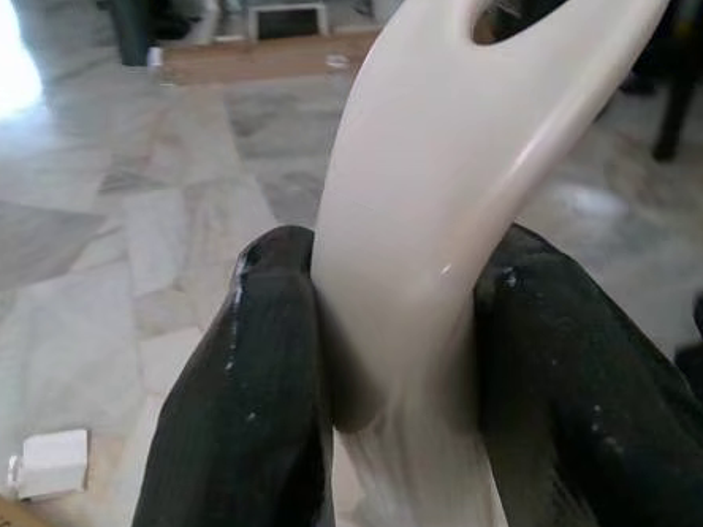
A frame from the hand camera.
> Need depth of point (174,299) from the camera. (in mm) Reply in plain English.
The distance between the lens and point (174,299) is 1098 mm.
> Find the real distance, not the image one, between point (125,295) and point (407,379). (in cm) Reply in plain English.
The actual distance between point (125,295) and point (407,379) is close to 111.9 cm.
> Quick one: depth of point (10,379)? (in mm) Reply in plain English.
Point (10,379) has a depth from the camera of 972 mm.
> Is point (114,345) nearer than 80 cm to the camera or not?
No.
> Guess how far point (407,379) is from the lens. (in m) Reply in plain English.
In camera coordinates, point (407,379) has a depth of 0.071 m.
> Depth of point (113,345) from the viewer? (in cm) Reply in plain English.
In camera coordinates, point (113,345) has a depth of 102.0 cm.
